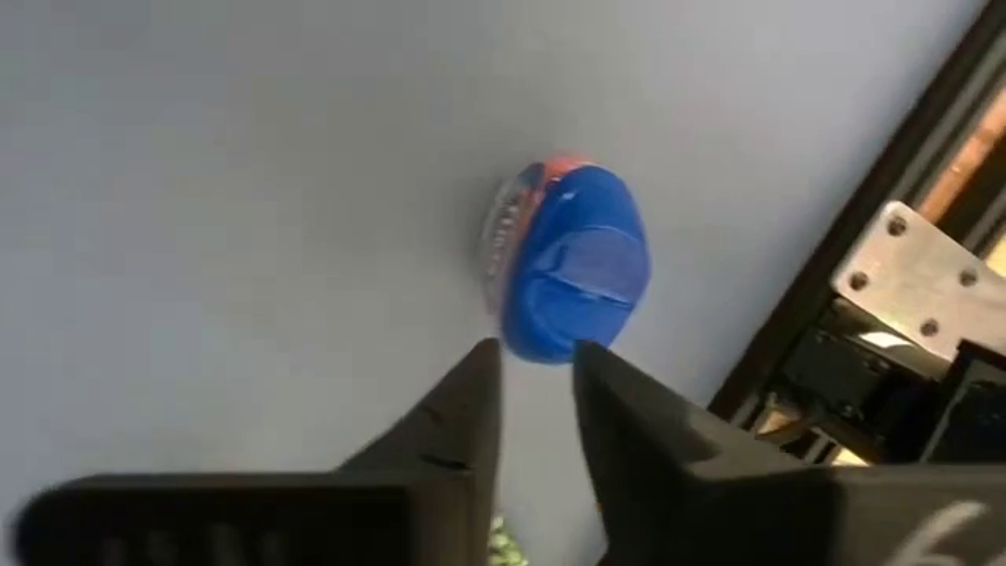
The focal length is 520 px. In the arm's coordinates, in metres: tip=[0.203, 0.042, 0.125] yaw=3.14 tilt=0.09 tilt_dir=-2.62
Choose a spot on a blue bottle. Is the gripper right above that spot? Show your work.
Blue bottle: pixel (569, 263)
Where the gripper would land: (525, 300)
Gap right in the image ≈ 0.013 m
Gap up in the image ≈ 0.011 m
Image right, in the arm's axes = (cos(yaw), sin(yaw)) = (cos(3.14), sin(3.14)) = (-1.000, 0.002)
Image up, in the arm's axes = (-sin(yaw), cos(yaw)) = (-0.002, -1.000)
Move = gap right × image right + gap up × image up = 0.013 × (-1.000, 0.002) + 0.011 × (-0.002, -1.000) = (-0.013, -0.011) m
New position = tip + move = (0.203, 0.042) + (-0.013, -0.011) = (0.190, 0.031) m
Length of the move = √((-0.013)² + (-0.011)²) = 0.017 m
Lined up (within 0.02 m)? 0.017 < 0.02, so yes
